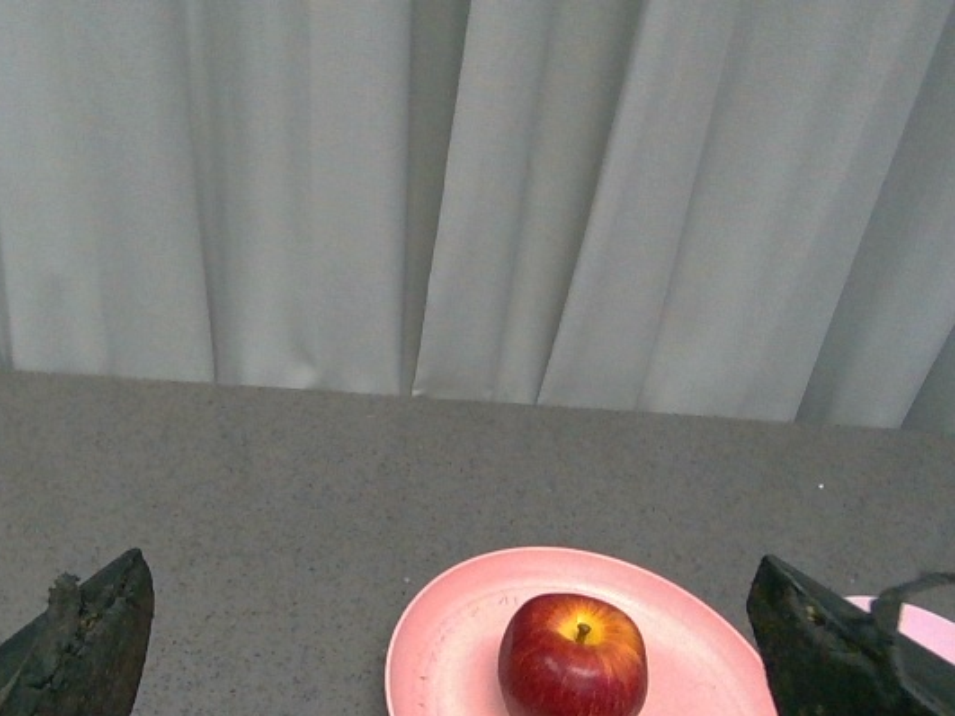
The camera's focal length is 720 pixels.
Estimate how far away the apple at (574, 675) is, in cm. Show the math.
Physical size ≈ 7.4 cm
Edge pixels: (499, 675), (646, 675)
Size in pixels = 646 - 499 = 147 px
Depth = focal length · physical size / size in pixels = 720 · 7.4 / 147 = 36.2 cm
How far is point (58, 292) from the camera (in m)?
0.689
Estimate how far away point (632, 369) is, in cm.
70.3
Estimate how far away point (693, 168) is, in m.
0.595
